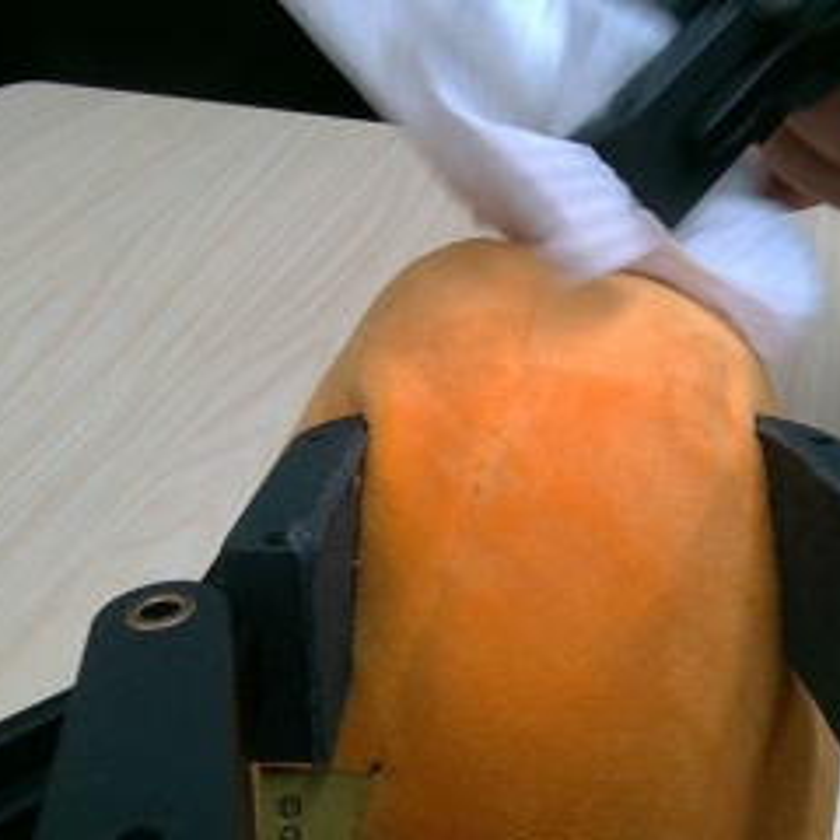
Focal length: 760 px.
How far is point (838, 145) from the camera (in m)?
0.183
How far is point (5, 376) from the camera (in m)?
0.303
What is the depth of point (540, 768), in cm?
8.0
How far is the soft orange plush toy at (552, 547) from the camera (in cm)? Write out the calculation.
Real size ≈ 4.8 cm
Edge pixels: (364, 565), (769, 527)
Size in the image = √((769 − 364)² + (565 − 527)²) = 407 px
Depth = focal length × real size ÷ size in the image = 760 × 4.8 ÷ 407 = 9.0 cm
